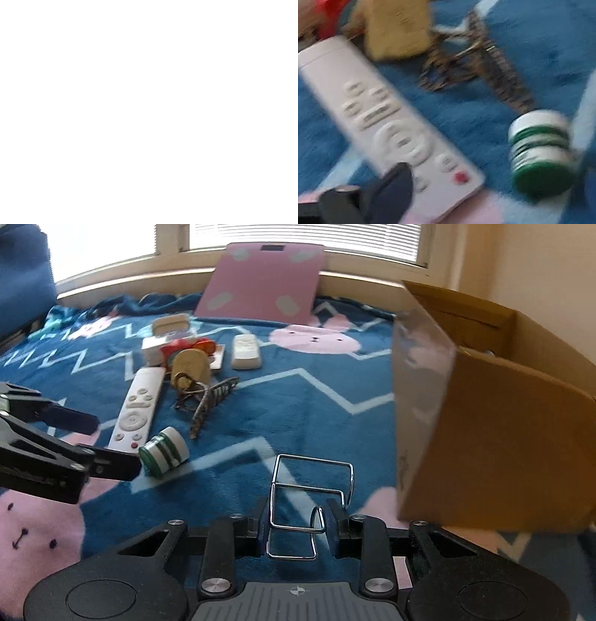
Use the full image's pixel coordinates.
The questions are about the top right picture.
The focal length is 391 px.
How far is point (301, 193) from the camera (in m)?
0.179
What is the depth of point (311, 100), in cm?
22.8
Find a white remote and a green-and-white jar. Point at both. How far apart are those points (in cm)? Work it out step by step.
White remote: pixel (387, 120), depth ≈ 20.6 cm
Green-and-white jar: pixel (541, 157), depth ≈ 17.4 cm
Offset across the image ≈ 8.1 cm
Depth offset = 20.6 − 17.4 = 3.2 cm
Distance = √(offset across the image² + depth offset²) = √(8.1² + 3.2²) = 8.7 cm
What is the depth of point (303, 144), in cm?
20.3
